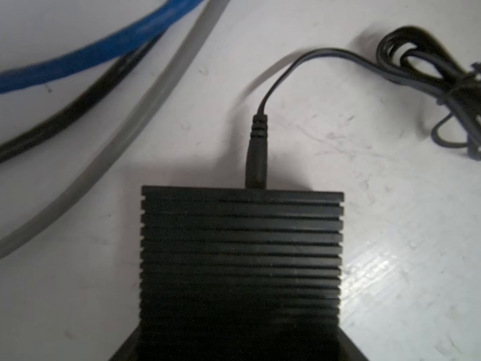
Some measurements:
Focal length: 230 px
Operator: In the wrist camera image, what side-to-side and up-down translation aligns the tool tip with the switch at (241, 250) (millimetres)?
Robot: right: 2, up: 41
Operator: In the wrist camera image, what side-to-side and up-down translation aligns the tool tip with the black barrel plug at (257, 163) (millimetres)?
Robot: right: 9, up: 61
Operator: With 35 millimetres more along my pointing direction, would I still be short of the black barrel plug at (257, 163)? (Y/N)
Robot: N
